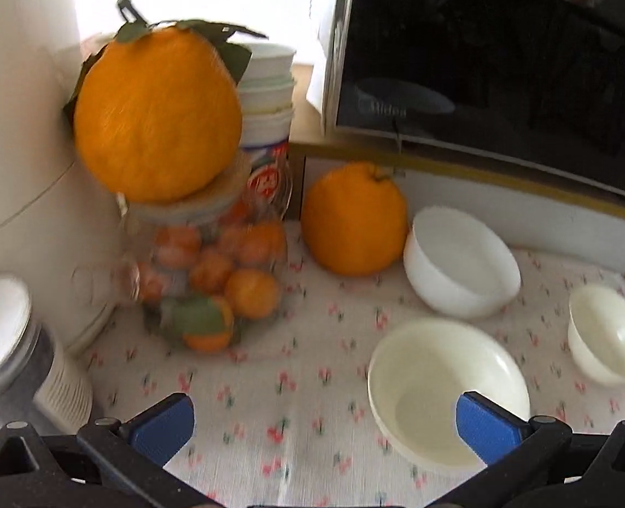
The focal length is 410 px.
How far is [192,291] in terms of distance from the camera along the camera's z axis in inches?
10.76

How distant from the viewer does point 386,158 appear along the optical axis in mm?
401

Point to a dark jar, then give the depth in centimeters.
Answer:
[0,344], 15.3 centimeters

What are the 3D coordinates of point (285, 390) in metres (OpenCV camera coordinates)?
(-0.020, 0.097, 0.279)

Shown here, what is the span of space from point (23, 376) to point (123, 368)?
12.1 cm

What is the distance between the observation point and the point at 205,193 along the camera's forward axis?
23.5 cm

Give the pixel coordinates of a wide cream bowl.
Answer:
(448, 411)

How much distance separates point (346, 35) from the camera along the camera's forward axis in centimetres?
27.9

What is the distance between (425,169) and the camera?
1.322ft

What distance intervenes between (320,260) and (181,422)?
0.844ft

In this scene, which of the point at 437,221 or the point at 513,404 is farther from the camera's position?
the point at 437,221

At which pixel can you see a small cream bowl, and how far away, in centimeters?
[612,334], 32.9 centimeters

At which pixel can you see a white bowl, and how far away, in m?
(462, 260), 0.368 m

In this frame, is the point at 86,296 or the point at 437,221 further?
the point at 437,221

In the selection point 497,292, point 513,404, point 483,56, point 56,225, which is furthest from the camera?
point 497,292

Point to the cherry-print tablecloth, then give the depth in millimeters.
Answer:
[273, 411], 266 millimeters

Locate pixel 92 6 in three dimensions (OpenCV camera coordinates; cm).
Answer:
(-32.2, -37.5, 45.1)

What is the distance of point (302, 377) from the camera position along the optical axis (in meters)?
0.289

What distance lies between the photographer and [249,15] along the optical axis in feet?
1.530

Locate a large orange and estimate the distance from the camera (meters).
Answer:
(356, 219), 0.327 meters

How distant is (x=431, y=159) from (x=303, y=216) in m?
0.147

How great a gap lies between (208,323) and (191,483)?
0.363 ft

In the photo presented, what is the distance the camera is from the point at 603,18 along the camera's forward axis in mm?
237
